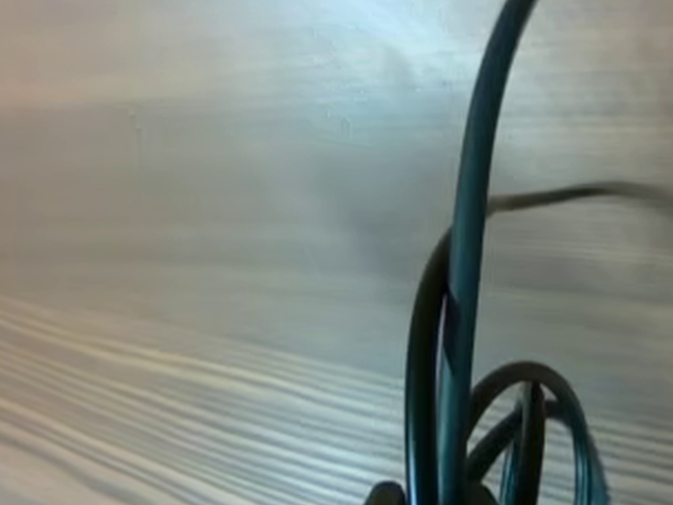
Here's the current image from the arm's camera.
Question: pixel (359, 375) or pixel (171, 273) nearer to camera
Answer: Pixel (359, 375).

Question: Is it pixel (322, 439) or pixel (71, 428) that's farther from the camera?
Answer: Pixel (71, 428).

Question: Looking at this photo, is pixel (78, 91) farther from the camera than pixel (660, 490)? Yes or no?
Answer: Yes.

Question: Could you work out the distance between pixel (669, 317) and pixel (171, 273)?
Answer: Approximately 25.3 centimeters.

Question: Please verify whether the lens is less than 30 centimeters from pixel (669, 317). Yes or no?
Answer: Yes.

